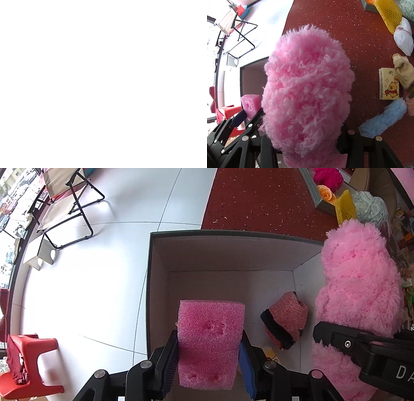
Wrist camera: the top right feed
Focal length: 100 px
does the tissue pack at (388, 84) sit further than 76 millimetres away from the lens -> yes
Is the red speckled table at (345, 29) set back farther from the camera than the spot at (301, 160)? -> yes
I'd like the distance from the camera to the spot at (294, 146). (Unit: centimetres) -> I'd say 6.0 centimetres.
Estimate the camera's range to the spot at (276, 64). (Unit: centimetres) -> Estimated at 7.0 centimetres.
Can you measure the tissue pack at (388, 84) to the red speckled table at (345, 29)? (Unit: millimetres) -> About 175 millimetres.
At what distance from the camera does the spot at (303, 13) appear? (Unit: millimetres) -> 251 millimetres.
